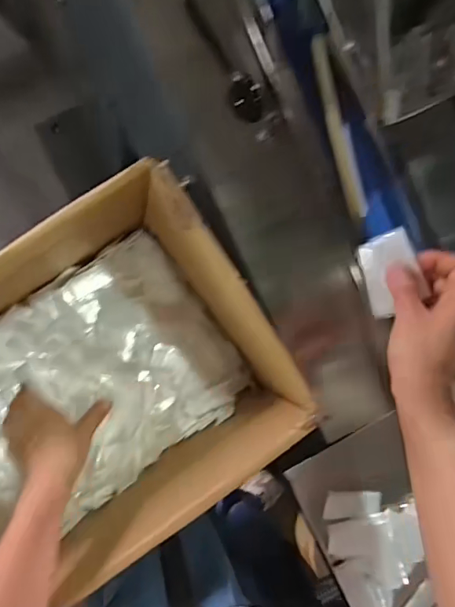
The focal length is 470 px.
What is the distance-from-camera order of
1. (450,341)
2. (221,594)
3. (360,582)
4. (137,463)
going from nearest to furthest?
(450,341)
(221,594)
(360,582)
(137,463)

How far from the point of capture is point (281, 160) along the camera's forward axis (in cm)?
54.6

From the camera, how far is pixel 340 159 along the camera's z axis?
1.727 feet

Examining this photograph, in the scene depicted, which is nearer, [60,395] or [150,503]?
[150,503]

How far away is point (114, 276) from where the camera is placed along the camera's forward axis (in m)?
0.647

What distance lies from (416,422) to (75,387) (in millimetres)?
423

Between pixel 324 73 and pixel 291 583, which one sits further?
pixel 291 583

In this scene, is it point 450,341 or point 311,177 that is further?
point 311,177

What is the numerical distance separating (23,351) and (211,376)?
25.3 centimetres

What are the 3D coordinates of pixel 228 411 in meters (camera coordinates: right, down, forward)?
(0.000, 0.147, 0.617)

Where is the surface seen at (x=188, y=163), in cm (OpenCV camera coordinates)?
(-5.9, -19.3, 69.0)

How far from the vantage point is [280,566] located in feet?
1.971

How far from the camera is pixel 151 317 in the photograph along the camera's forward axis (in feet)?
2.086

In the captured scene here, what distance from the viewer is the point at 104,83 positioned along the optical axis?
0.835 meters

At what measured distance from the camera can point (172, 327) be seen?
63.4cm

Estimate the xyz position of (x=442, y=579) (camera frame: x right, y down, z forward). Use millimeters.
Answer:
(164, 212, 347)

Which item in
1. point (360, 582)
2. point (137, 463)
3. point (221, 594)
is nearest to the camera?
point (221, 594)

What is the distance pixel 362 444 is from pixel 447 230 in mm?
278

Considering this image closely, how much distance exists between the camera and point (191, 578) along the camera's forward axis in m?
0.486

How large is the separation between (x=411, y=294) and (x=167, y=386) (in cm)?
33.5

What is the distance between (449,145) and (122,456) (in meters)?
0.533

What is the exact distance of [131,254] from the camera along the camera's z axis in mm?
653

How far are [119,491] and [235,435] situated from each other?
0.578 feet
